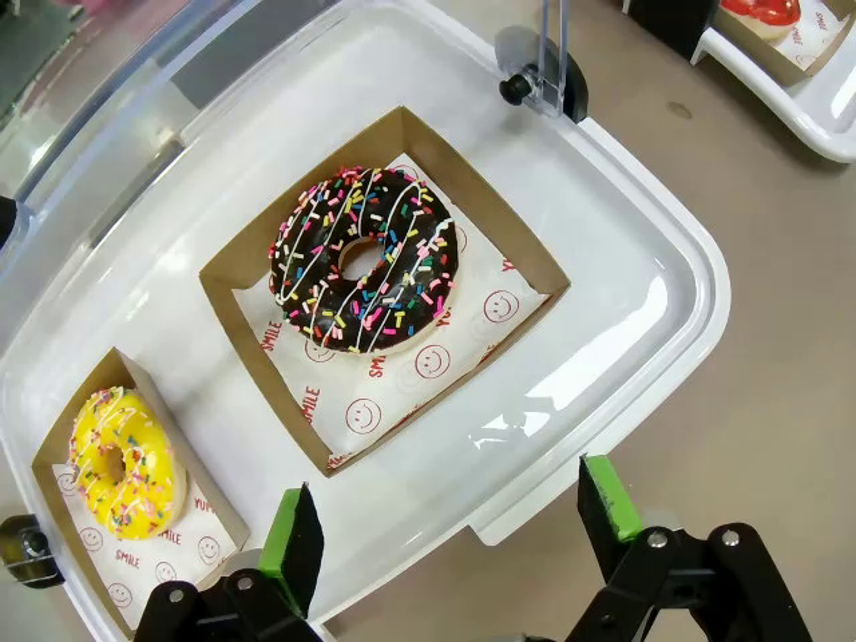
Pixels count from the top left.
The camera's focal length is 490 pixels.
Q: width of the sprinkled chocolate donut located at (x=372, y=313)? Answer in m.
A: approx. 0.089 m
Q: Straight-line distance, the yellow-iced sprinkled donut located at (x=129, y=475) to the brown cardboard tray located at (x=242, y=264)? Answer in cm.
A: approx. 13.7 cm
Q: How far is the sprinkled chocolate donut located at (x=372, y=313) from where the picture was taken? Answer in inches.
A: approx. 8.4 in
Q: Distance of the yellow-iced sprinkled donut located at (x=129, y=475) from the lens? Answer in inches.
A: approx. 9.0 in
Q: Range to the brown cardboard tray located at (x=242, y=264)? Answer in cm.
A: approx. 25.3 cm
